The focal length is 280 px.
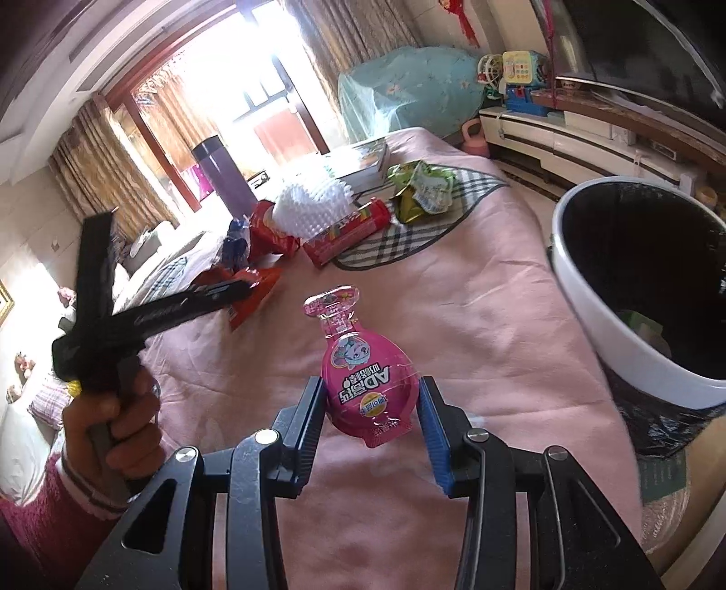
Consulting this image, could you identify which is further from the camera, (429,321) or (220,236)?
(220,236)

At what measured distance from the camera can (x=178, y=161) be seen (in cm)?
264.5

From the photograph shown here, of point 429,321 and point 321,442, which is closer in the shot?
point 321,442

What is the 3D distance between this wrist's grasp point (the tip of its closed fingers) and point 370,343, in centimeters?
2.1

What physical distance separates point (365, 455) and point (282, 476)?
7.2cm

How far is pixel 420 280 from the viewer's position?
19.9 centimetres

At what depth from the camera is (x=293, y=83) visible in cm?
172.0

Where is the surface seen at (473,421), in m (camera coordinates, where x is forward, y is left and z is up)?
(0.119, -0.050, -0.052)

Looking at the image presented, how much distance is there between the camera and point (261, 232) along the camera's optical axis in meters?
0.276

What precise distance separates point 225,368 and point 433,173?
0.303 m

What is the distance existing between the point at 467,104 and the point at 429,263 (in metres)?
1.556

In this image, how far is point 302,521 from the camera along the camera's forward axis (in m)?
0.113

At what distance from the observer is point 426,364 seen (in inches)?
5.99

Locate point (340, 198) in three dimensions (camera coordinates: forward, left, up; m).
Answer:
(0.260, 0.029, 0.112)

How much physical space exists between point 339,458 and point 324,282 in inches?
6.17

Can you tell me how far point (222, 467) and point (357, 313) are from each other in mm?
149

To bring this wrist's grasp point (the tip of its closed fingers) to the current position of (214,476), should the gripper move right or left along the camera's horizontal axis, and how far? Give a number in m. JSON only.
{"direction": "left", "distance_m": 0.046}

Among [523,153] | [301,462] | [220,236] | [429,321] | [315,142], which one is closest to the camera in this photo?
[301,462]

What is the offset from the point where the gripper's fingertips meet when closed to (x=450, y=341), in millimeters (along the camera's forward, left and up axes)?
(26, -46, 19)

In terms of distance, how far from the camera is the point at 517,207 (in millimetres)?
205

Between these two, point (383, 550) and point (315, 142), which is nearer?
point (383, 550)

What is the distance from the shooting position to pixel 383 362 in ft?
0.396

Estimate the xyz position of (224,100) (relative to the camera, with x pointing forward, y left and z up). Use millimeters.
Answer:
(2447, 1845, 2693)

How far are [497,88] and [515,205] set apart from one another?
148.6 centimetres

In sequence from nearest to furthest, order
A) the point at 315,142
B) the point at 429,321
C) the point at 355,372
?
the point at 355,372 < the point at 429,321 < the point at 315,142

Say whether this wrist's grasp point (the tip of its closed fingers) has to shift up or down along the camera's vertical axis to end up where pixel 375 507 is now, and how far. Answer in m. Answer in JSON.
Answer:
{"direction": "down", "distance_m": 0.056}

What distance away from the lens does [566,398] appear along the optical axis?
0.102 meters
